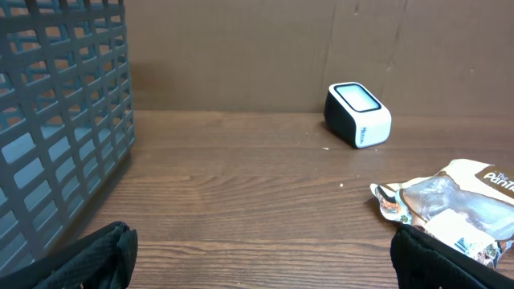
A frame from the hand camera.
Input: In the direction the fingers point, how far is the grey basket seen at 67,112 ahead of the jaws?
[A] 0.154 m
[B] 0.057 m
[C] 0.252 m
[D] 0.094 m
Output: A
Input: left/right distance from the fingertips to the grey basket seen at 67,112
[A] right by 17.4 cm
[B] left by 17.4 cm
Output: B
